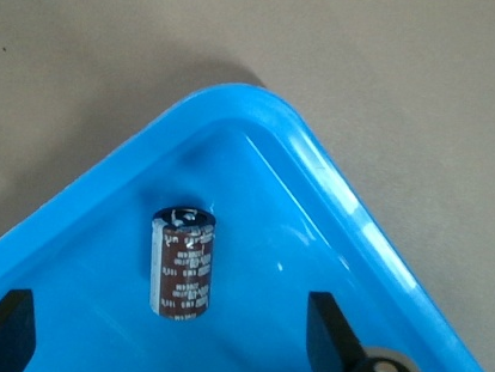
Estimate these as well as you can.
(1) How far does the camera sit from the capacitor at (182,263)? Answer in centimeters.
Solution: It's about 20.8 centimeters away.
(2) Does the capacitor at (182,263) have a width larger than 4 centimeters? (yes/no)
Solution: No
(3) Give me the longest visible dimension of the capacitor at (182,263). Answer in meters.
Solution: It comes to about 0.052 meters.
